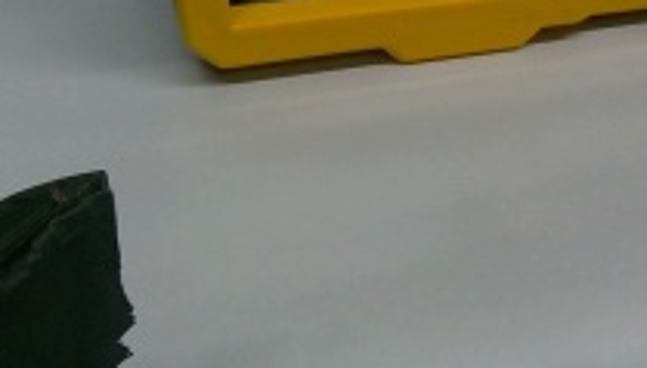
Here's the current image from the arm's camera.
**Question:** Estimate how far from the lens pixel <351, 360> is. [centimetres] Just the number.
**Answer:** 15.8

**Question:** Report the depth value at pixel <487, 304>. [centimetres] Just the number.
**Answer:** 16.7

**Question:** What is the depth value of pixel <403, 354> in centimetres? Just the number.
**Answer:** 15.8

